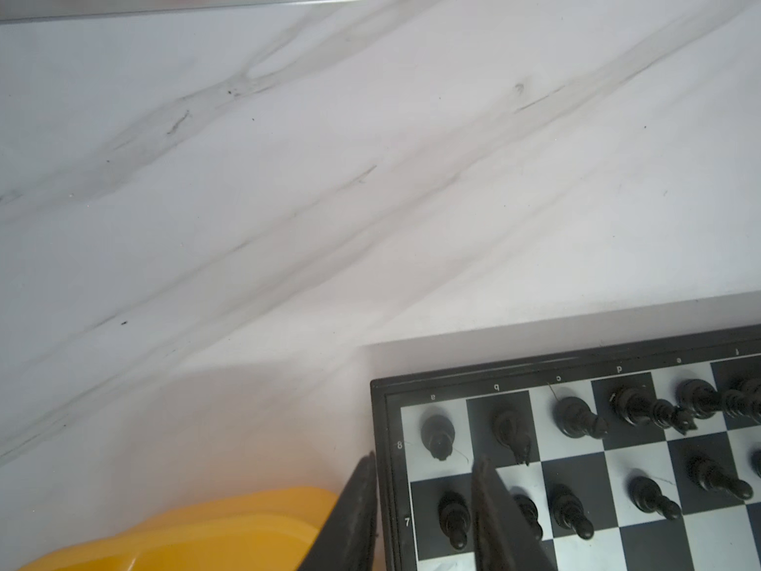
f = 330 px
to reach the black pawn do the jaws go right?
A. No
B. Yes
B
wrist camera vertical offset from the gripper's centerline to the black pawn
A. 8.3 cm up
B. 8.3 cm down
B
How much approach distance remains between the fingertips and the black pawn?
A. 3.9 cm
B. 8.3 cm
C. 1.8 cm
D. 0.9 cm
A
